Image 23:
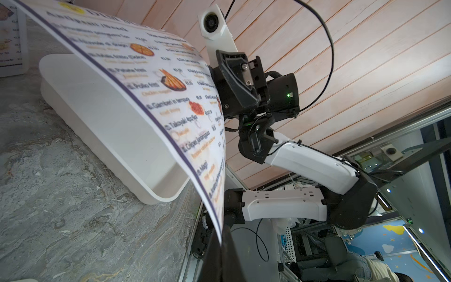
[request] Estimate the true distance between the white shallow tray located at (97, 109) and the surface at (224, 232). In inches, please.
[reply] About 17.4 inches
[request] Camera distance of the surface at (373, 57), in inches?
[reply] About 19.5 inches
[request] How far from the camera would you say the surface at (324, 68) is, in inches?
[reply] About 20.8 inches
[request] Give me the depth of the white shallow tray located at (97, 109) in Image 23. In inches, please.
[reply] About 15.1 inches
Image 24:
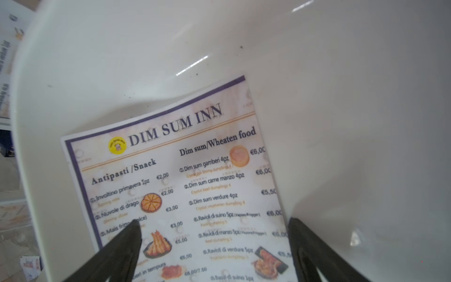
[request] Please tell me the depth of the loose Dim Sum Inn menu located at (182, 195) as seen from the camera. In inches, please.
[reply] About 4.8 inches
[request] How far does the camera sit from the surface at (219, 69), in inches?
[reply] About 3.9 inches
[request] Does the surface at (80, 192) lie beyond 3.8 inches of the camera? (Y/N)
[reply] Y
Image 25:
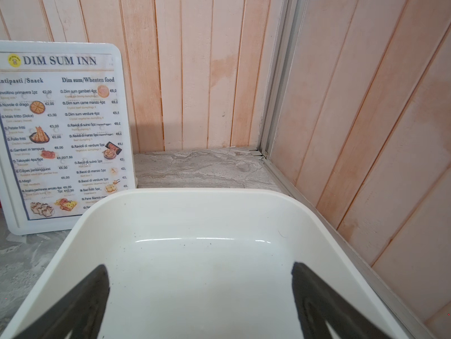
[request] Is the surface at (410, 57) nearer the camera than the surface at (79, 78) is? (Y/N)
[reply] N
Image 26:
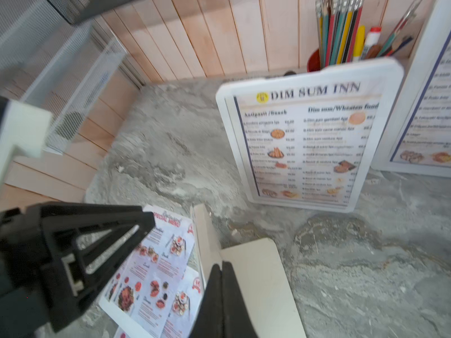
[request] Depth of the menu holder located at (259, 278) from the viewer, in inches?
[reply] About 12.1 inches
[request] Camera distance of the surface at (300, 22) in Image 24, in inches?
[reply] About 3.1 inches
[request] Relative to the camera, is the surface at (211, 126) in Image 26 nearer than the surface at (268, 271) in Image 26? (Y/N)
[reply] N
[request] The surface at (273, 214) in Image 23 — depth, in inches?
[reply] About 16.0 inches
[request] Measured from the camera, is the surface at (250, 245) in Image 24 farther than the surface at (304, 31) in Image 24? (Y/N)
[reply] Y
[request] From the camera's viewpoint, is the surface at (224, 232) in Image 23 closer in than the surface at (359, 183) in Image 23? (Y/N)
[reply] Y
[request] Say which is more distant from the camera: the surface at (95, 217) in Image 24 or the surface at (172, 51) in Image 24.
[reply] The surface at (95, 217) in Image 24
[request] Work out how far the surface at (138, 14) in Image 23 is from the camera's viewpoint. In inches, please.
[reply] About 20.1 inches
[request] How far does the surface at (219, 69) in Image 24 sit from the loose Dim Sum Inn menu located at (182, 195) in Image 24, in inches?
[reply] About 3.5 inches
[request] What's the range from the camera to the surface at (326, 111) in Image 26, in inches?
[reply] About 7.6 inches
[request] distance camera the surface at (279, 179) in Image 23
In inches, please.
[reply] About 30.2 inches
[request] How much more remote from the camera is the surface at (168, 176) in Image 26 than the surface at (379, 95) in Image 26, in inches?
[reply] About 11.9 inches
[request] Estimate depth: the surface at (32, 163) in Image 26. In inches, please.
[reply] About 18.9 inches
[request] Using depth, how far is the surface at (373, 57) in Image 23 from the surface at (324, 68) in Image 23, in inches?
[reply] About 5.5 inches
